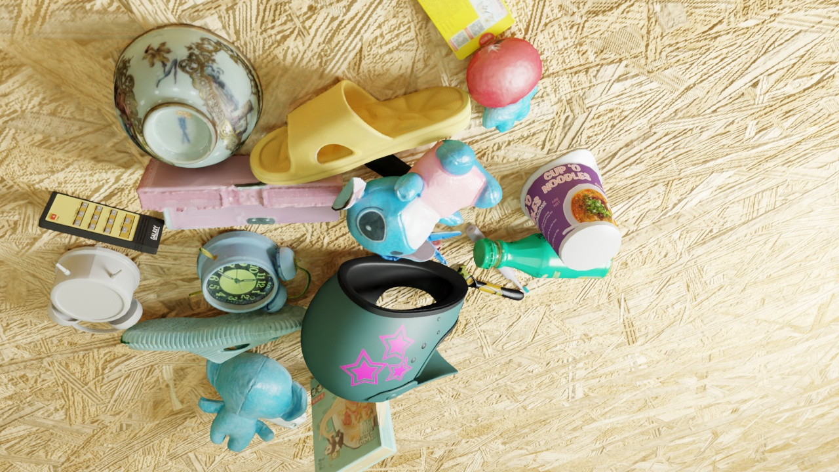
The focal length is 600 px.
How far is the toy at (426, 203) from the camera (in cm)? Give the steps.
Endpoints: (357, 242), (473, 151)
Real span ≈ 17.9 cm
Apparent span = sqrt((473 - 357)^2 + (242 - 151)^2) = 147 px
Depth = focal length * real span / apparent span = 600 * 17.9 / 147 = 73.1 cm
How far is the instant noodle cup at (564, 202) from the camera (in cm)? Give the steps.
Endpoints: (551, 161), (587, 269)
Real span ≈ 15.7 cm
Apparent span = sqrt((587 - 551)^2 + (269 - 161)^2) = 114 px
Depth = focal length * real span / apparent span = 600 * 15.7 / 114 = 82.6 cm
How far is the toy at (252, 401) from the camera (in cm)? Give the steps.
Endpoints: (197, 402), (307, 401)
Real span ≈ 18.3 cm
Apparent span = sqrt((307 - 197)^2 + (402 - 401)^2) = 110 px
Depth = focal length * real span / apparent span = 600 * 18.3 / 110 = 99.8 cm
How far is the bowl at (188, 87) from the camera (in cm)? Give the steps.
Endpoints: (113, 96), (262, 96)
Real span ≈ 16.1 cm
Apparent span = 262 - 113 = 149 px
Depth = focal length * real span / apparent span = 600 * 16.1 / 149 = 64.8 cm
